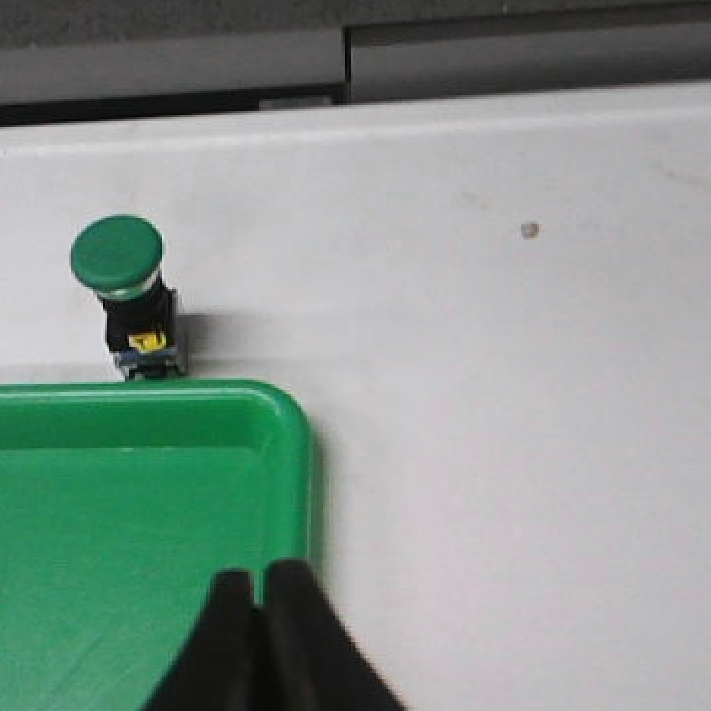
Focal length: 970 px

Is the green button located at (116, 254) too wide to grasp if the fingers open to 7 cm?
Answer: no
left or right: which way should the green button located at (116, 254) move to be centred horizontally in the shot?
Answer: right
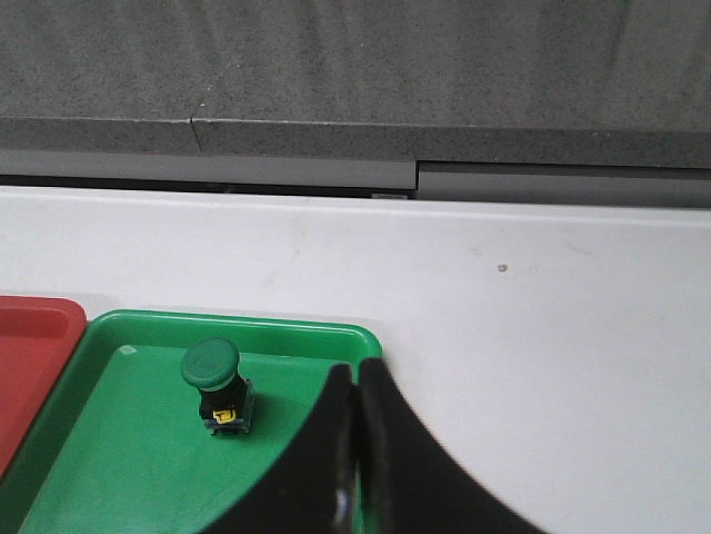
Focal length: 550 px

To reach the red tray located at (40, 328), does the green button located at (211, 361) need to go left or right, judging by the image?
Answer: left
